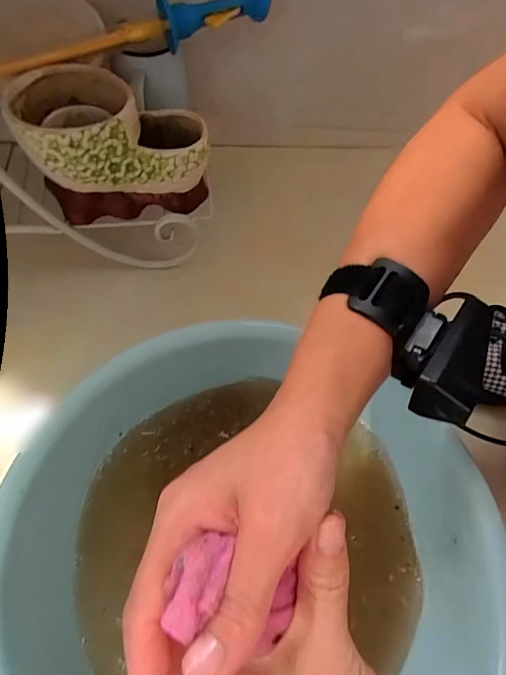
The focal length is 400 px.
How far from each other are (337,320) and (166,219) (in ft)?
1.064

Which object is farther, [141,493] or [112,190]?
[112,190]

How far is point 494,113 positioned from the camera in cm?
21.1

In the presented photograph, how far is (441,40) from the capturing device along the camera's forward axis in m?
0.634

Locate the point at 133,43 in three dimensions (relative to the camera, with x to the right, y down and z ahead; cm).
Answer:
(-12.6, -30.9, 42.2)

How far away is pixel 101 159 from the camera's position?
1.276 feet

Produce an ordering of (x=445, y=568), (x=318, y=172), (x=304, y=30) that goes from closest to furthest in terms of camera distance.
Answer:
1. (x=445, y=568)
2. (x=304, y=30)
3. (x=318, y=172)

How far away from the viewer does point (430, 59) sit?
2.124ft

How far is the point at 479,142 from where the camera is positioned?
21.2 centimetres

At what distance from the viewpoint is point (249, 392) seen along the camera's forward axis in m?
0.395

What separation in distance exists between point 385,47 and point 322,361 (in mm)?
625

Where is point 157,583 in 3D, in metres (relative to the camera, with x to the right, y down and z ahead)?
(-0.038, 0.099, 0.160)

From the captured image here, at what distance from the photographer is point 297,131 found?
678 mm

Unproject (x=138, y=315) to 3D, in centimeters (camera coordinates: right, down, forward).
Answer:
(-15.6, -2.9, 54.2)

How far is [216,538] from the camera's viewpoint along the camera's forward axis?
0.536ft

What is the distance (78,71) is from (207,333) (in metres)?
0.307

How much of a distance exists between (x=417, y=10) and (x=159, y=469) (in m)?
0.701

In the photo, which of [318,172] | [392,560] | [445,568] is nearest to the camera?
[445,568]

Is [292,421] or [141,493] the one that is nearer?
[292,421]

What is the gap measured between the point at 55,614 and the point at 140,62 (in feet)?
1.842

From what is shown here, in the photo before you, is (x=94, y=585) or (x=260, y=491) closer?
(x=260, y=491)

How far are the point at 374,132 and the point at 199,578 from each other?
0.745 m

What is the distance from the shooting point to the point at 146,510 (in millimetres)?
360
